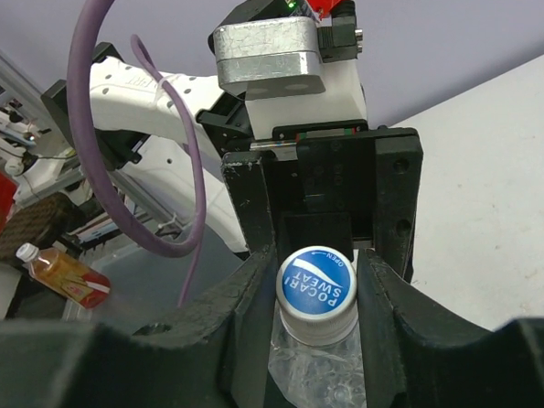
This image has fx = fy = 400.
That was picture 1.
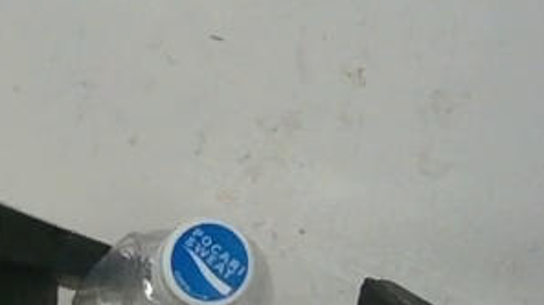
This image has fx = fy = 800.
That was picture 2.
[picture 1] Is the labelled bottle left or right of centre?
left
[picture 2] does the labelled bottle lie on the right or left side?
left
